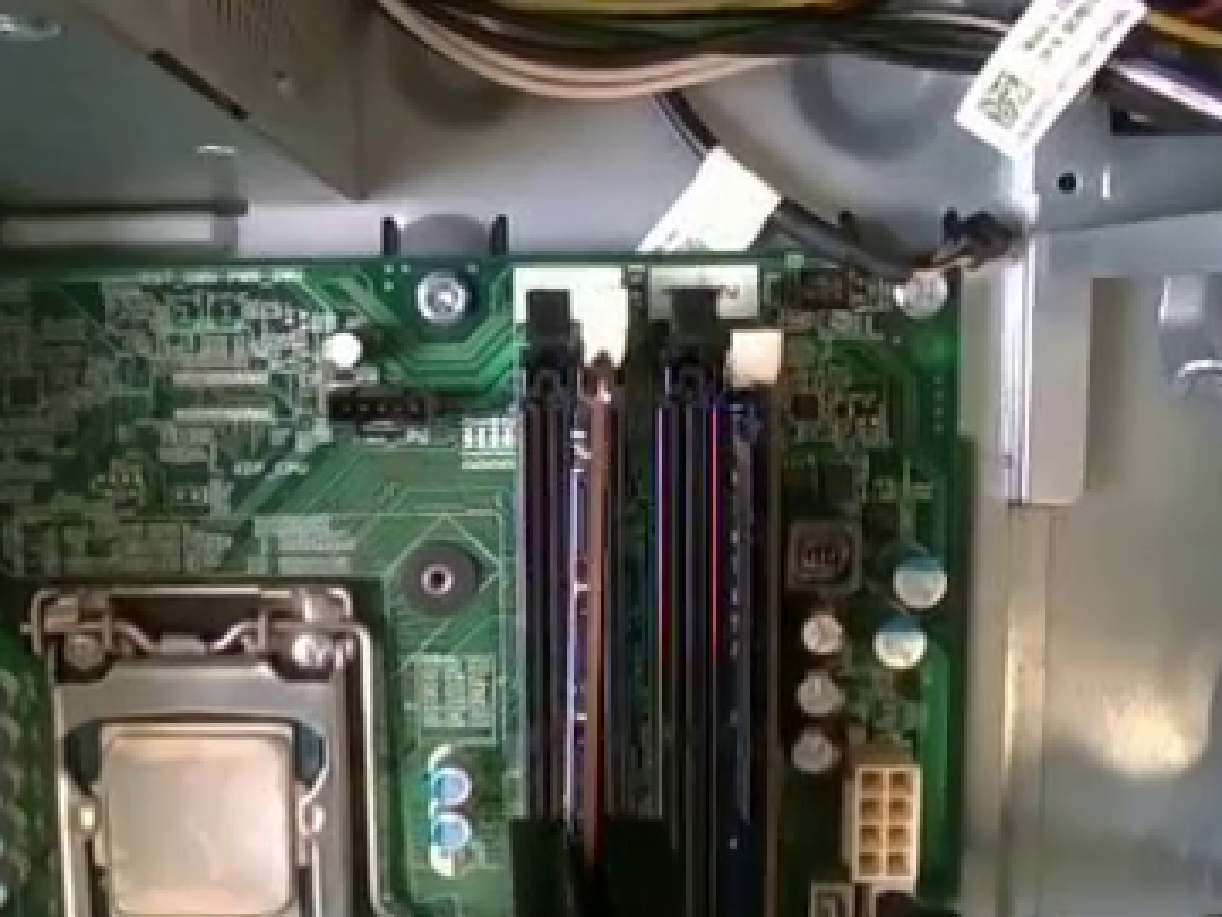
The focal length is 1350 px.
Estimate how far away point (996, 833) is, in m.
0.224
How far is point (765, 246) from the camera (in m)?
0.205
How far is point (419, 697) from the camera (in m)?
0.211
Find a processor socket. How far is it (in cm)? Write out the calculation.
Pixel: (212, 704)
Opposite edges: (56, 791), (371, 791)
Size in the image = 371 − 56 = 315 px
True size ≈ 5.0 cm
Depth = focal length × true size / size in the image = 1350 × 5.0 / 315 = 21.4 cm
